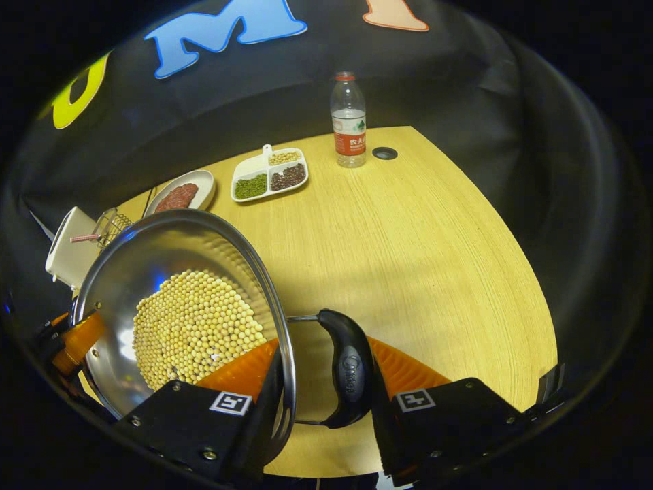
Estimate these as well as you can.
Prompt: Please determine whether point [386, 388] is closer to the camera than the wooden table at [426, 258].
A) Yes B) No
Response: A) Yes

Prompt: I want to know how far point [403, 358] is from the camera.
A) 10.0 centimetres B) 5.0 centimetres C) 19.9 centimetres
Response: A) 10.0 centimetres

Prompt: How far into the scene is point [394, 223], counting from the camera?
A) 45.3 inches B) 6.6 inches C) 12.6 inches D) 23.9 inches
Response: C) 12.6 inches

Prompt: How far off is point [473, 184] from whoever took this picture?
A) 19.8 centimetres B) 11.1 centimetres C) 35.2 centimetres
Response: C) 35.2 centimetres

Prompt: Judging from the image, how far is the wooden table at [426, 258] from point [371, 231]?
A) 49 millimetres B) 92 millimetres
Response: B) 92 millimetres

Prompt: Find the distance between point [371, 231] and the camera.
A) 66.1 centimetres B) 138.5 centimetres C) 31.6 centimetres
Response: C) 31.6 centimetres

